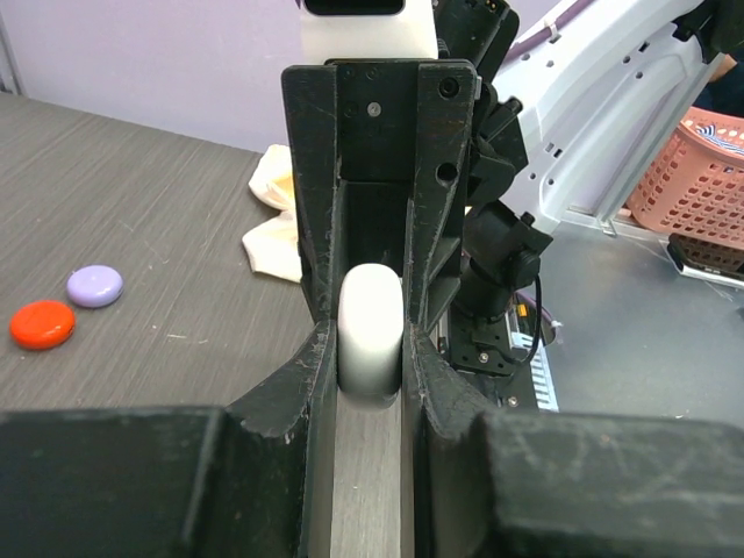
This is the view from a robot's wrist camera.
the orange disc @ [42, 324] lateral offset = Left by 29.2 centimeters
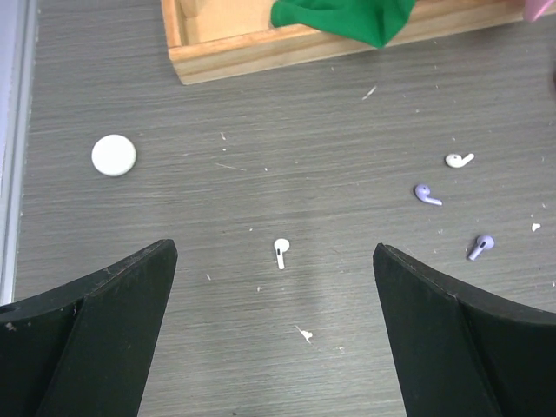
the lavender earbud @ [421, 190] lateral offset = Right by 16.0 centimeters
